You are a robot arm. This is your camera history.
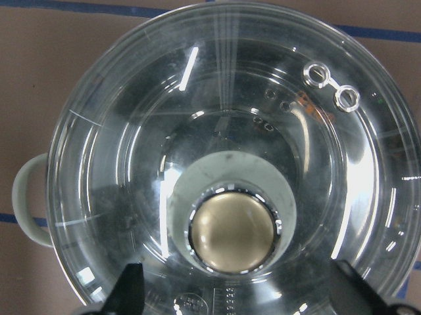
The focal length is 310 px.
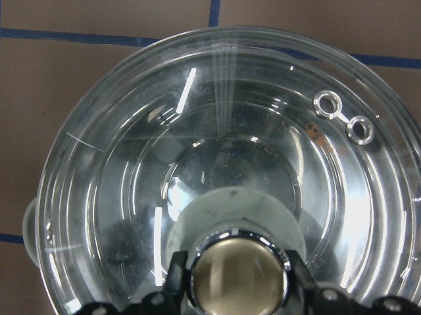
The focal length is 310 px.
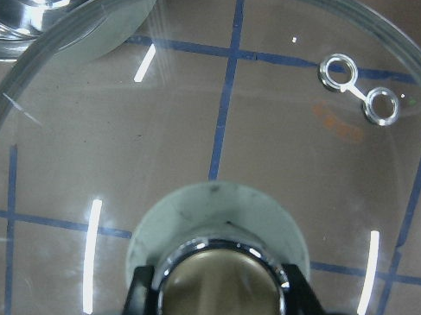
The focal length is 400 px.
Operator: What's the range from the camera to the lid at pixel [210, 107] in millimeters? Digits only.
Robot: 459
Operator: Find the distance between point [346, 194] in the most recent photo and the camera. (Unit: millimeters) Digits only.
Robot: 477
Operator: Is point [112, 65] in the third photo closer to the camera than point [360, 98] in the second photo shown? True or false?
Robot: False
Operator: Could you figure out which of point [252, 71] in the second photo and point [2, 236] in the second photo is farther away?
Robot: point [2, 236] in the second photo
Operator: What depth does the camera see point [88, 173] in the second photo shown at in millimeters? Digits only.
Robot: 204
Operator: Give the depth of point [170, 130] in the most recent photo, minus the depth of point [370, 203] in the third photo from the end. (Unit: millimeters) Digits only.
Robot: 247
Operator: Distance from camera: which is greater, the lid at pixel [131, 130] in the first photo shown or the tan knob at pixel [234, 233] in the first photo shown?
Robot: lid
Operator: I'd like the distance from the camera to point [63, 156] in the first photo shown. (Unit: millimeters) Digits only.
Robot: 201
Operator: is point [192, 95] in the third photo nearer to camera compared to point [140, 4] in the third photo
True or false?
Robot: False
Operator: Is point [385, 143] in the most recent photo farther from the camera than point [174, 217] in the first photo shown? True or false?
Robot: True
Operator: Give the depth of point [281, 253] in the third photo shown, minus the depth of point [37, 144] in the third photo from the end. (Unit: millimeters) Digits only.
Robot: -184
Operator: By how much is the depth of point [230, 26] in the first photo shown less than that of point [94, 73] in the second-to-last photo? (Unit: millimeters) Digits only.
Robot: 142
